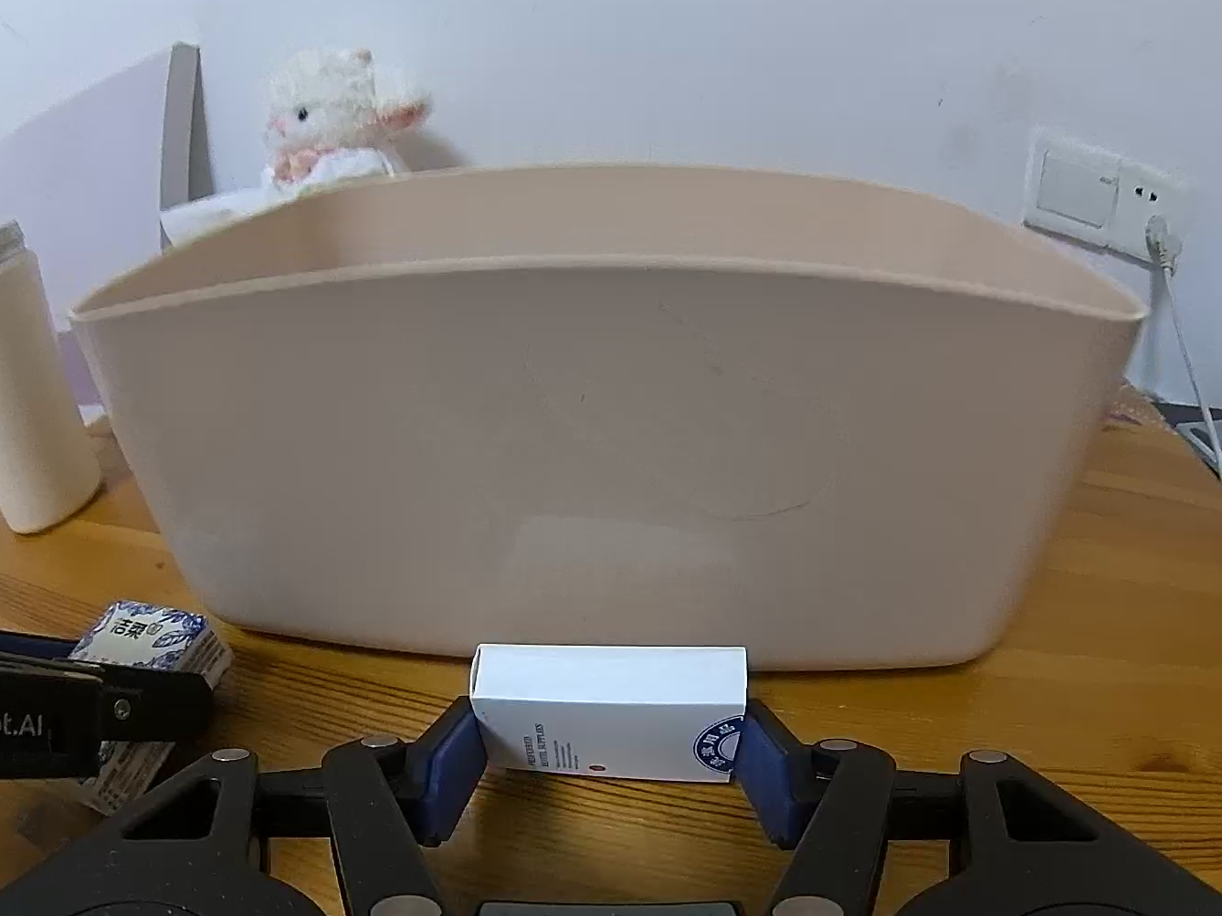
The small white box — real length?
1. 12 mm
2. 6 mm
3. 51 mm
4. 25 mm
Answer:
3. 51 mm
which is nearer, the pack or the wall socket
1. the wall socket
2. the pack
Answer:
2. the pack
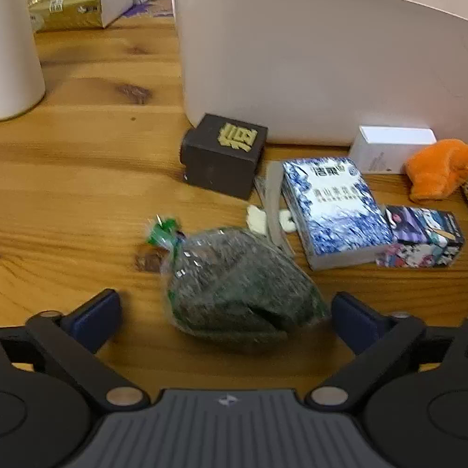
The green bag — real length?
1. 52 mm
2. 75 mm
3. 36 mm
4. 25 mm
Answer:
2. 75 mm
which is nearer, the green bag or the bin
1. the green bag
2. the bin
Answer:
1. the green bag
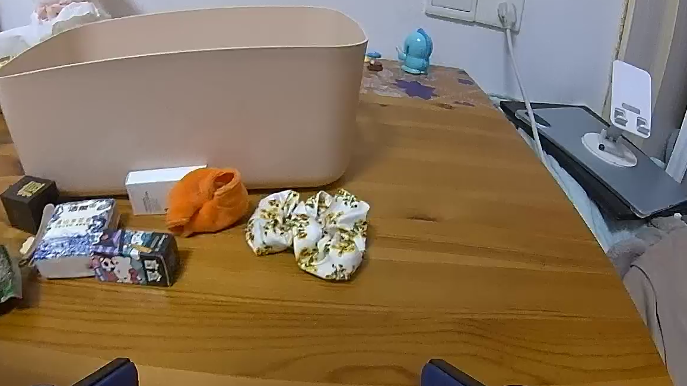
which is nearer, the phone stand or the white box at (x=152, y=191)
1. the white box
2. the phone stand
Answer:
1. the white box
